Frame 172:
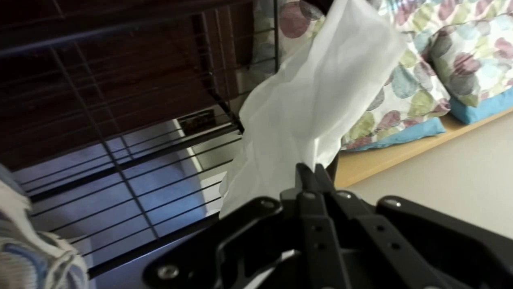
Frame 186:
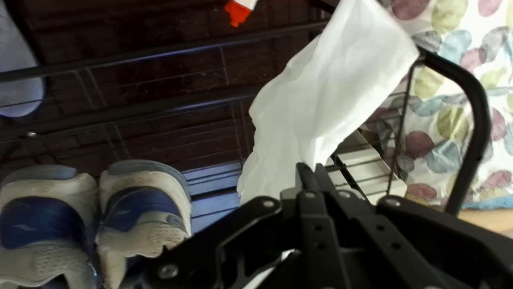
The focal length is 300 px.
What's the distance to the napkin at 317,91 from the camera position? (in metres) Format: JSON {"result_m": 0.159}
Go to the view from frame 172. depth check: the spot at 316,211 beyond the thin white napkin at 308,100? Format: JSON {"result": false}
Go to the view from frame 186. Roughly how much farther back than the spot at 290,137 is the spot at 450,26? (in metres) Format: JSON {"result_m": 0.891}
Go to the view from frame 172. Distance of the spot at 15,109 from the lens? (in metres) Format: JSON {"result_m": 0.520}
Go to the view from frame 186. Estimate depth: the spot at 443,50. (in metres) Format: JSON {"result_m": 1.099}
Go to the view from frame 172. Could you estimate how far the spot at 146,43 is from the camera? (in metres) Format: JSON {"result_m": 0.559}
